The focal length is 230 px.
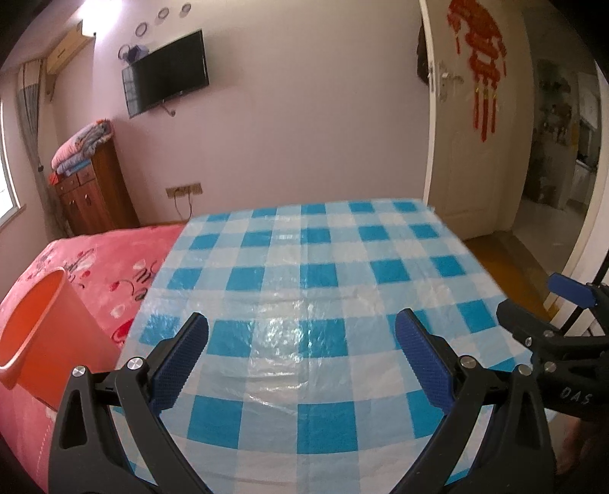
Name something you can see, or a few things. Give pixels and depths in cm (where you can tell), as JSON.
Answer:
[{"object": "pink bed", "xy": [94, 273]}, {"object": "white door", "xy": [471, 133], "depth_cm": 89.0}, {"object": "table", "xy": [305, 266], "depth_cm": 37.5}, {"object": "wooden cabinet", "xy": [94, 190]}, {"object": "TV", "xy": [168, 76], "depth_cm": 102.0}, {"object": "orange plastic bin", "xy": [45, 334]}]

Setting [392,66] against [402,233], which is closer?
[402,233]

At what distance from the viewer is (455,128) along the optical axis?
0.873 meters

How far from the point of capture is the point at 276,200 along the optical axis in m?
1.623

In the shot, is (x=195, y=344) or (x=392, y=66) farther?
(x=392, y=66)

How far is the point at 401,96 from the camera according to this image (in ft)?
3.648

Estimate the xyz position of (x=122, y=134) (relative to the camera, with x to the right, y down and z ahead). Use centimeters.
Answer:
(-147.6, -94.3, 133.6)

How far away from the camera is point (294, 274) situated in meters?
0.361

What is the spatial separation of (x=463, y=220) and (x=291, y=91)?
1321 millimetres

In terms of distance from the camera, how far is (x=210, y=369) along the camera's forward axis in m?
0.232

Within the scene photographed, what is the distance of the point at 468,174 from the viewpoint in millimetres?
1029

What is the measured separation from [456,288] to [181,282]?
0.447 meters

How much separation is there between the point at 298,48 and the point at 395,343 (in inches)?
58.73

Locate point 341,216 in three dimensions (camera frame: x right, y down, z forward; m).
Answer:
(0.087, -0.070, 0.502)

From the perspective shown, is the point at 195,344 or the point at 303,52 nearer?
the point at 195,344

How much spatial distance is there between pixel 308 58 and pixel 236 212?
1146mm

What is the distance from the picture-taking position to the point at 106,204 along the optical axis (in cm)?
140.8

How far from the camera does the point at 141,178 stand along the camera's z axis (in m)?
1.578
